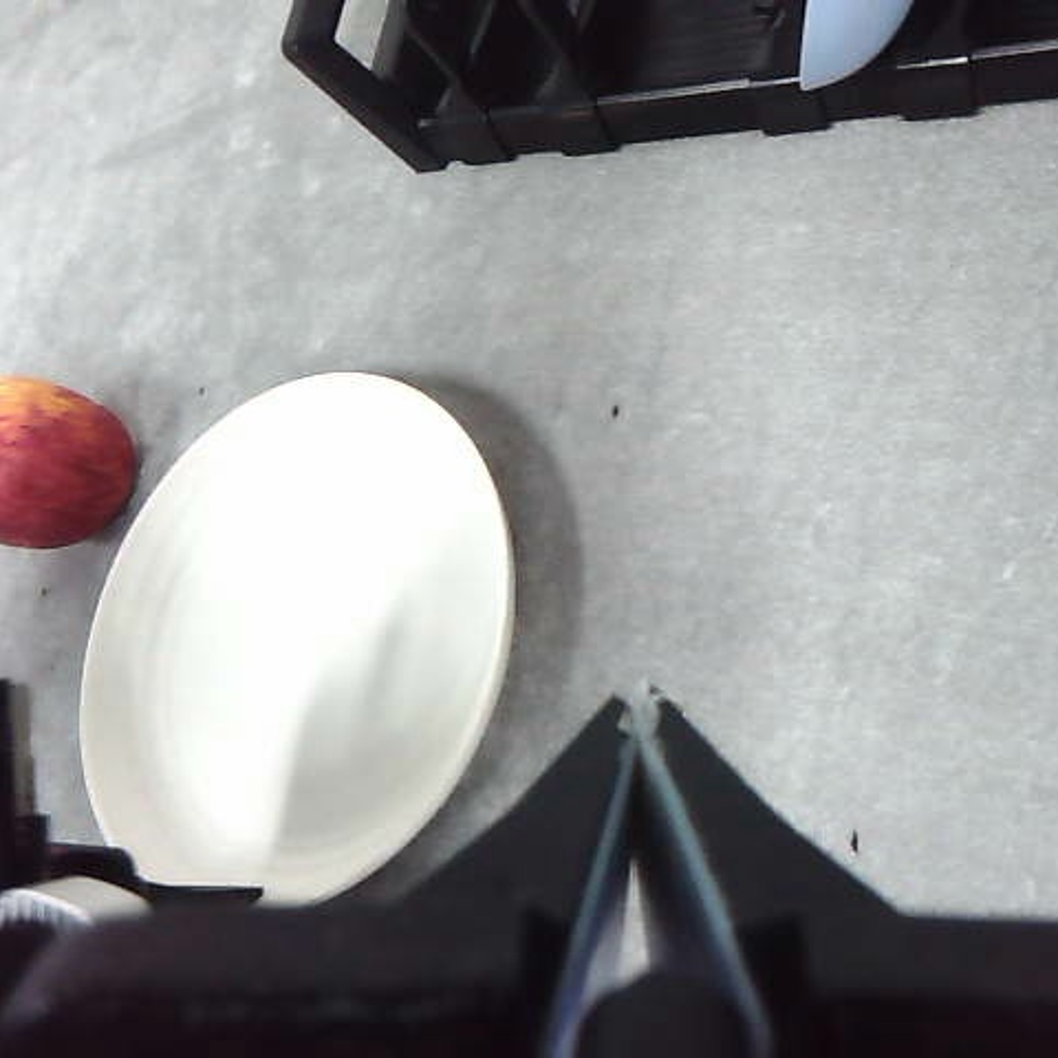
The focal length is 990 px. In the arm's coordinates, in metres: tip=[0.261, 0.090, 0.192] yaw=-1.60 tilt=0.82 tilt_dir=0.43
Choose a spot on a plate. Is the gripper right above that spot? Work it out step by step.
Plate: pixel (305, 629)
Going straight down, the gripper lands at: (927, 836)
Gap right in the image ~ -0.233 m
Gap up in the image ~ 0.079 m
Image right, in the arm's axes = (cos(yaw), sin(yaw)) = (cos(-1.60), sin(-1.60)) = (-0.029, -1.000)
Image up, in the arm's axes = (-sin(yaw), cos(yaw)) = (1.000, -0.029)
Move = gap right * image right + gap up * image up = -0.233 * (-0.029, -1.000) + 0.079 * (1.000, -0.029) = (0.086, 0.231) m
New position = tip + move = (0.261, 0.090) + (0.086, 0.231) = (0.347, 0.321) m
Distance to move = sqrt(0.086**2 + 0.231**2) = 0.246 m
Lined up (within 0.02 m)? 0.246 >= 0.02, so no
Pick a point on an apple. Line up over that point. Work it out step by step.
Apple: pixel (25, 459)
Going straight down, the gripper lands at: (927, 836)
Gap right in the image ~ -0.335 m
Gap up in the image ~ 0.145 m
Image right, in the arm's axes = (cos(yaw), sin(yaw)) = (cos(-1.60), sin(-1.60)) = (-0.029, -1.000)
Image up, in the arm's axes = (-sin(yaw), cos(yaw)) = (1.000, -0.029)
Move = gap right * image right + gap up * image up = -0.335 * (-0.029, -1.000) + 0.145 * (1.000, -0.029) = (0.155, 0.331) m
New position = tip + move = (0.261, 0.090) + (0.155, 0.331) = (0.416, 0.421) m
Distance to move = sqrt(0.155**2 + 0.331**2) = 0.365 m
Already lined up (within 0.02 m)? 0.365 >= 0.02, so no
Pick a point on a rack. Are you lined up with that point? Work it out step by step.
Rack: pixel (657, 80)
Going straight down, the gripper lands at: (927, 836)
Gap right in the image ~ -0.070 m
Gap up in the image ~ 0.265 m
Image right, in the arm's axes = (cos(yaw), sin(yaw)) = (cos(-1.60), sin(-1.60)) = (-0.029, -1.000)
Image up, in the arm's axes = (-sin(yaw), cos(yaw)) = (1.000, -0.029)
Move = gap right * image right + gap up * image up = -0.070 * (-0.029, -1.000) + 0.265 * (1.000, -0.029) = (0.267, 0.062) m
New position = tip + move = (0.261, 0.090) + (0.267, 0.062) = (0.528, 0.152) m
Distance to move = sqrt(0.267**2 + 0.062**2) = 0.274 m
Lined up (within 0.02 m)? 0.274 >= 0.02, so no
